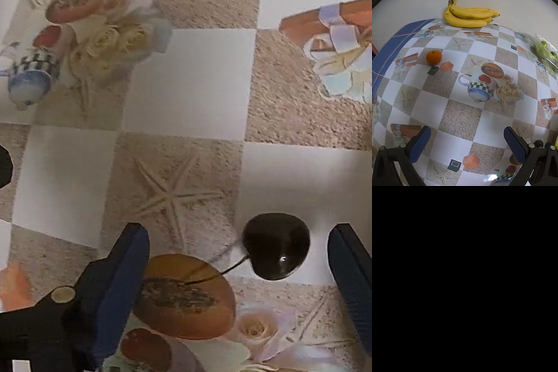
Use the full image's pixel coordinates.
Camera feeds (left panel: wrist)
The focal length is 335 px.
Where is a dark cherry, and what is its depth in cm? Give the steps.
Pixel: (277, 253)
Opposite edges: (241, 242), (308, 251)
Apparent size = sqrt((308 - 241)^2 + (251 - 242)^2) = 68 px
Actual size: about 2.7 cm
Depth = focal length * actual size / apparent size = 335 * 2.7 / 68 = 13.3 cm
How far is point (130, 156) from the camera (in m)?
0.164
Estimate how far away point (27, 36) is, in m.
0.203
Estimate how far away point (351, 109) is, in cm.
15.2
